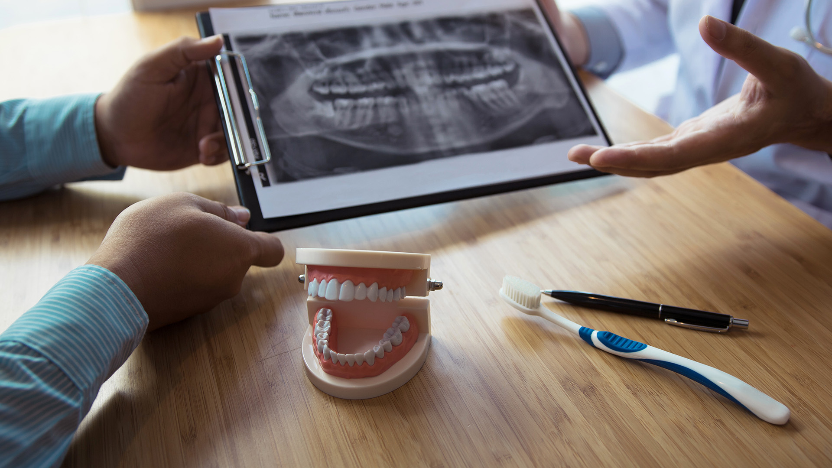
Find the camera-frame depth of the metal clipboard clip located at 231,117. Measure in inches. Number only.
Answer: 19.7
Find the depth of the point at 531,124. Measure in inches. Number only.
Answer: 21.8
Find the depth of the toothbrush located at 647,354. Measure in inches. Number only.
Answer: 14.9
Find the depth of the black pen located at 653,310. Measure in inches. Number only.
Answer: 16.4
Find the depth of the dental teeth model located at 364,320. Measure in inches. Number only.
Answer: 15.4
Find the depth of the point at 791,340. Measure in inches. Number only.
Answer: 15.8
